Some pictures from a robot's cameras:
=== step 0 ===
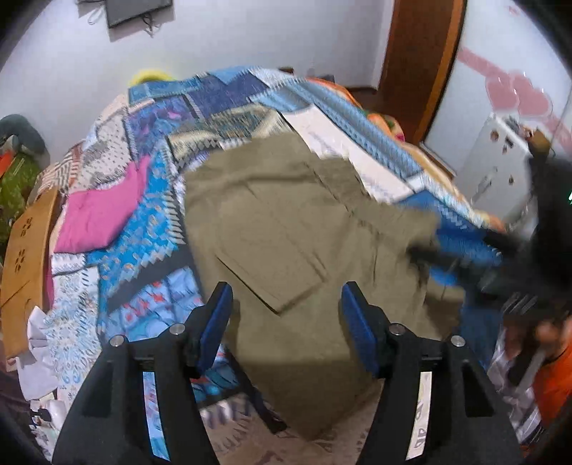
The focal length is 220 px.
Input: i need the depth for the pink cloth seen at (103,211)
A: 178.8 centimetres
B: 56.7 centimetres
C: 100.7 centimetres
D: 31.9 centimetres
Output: D
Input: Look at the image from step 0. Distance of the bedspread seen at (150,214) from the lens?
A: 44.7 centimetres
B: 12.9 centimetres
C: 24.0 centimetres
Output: C
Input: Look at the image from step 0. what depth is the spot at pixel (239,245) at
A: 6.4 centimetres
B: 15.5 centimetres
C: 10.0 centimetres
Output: B
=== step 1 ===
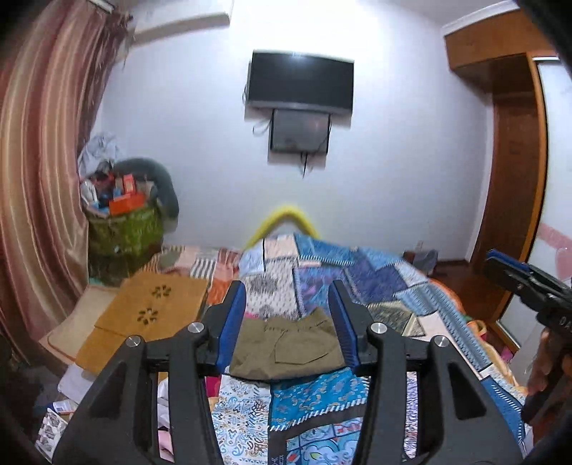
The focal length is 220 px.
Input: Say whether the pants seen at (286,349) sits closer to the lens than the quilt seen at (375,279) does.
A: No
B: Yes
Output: B
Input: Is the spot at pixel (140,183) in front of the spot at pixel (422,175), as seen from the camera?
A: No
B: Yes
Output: B
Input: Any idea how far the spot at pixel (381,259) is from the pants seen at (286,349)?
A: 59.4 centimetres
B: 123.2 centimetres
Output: A
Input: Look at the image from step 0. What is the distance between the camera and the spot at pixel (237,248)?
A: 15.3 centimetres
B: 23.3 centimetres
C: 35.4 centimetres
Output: A
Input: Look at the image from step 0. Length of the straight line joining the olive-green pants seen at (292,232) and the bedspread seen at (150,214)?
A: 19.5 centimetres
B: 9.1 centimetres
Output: A
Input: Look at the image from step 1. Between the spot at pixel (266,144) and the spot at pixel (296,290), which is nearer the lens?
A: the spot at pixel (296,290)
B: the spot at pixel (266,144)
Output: A
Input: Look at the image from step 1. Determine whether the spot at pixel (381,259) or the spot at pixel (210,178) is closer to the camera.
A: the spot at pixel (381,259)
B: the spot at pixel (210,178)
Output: A
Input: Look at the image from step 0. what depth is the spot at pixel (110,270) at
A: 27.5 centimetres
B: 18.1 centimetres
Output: A
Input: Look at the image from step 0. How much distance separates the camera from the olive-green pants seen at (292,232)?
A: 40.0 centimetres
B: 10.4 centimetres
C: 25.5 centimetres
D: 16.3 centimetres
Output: D
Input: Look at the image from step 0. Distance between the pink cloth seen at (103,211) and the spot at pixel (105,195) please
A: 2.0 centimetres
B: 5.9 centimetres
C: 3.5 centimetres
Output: B
